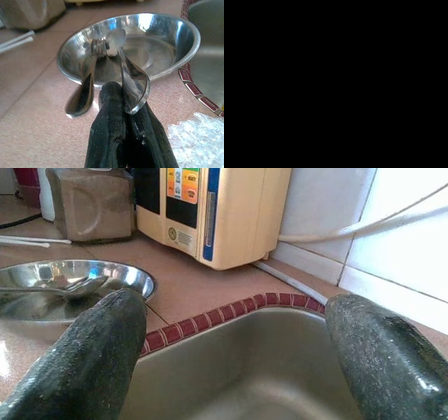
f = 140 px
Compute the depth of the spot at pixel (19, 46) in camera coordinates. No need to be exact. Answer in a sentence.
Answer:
It's 28 centimeters away.
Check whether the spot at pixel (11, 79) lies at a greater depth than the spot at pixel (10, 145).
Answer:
Yes
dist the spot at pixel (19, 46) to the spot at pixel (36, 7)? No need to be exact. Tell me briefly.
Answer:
Best guess: 8 centimeters.
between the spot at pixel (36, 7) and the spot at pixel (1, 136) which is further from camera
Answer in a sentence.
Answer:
I'd go with the spot at pixel (36, 7).
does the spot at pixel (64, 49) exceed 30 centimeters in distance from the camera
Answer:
No
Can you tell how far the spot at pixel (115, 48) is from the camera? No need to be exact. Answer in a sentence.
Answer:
The depth is 21 centimeters.
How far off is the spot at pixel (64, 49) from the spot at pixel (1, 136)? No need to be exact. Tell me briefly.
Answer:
Best guess: 12 centimeters.
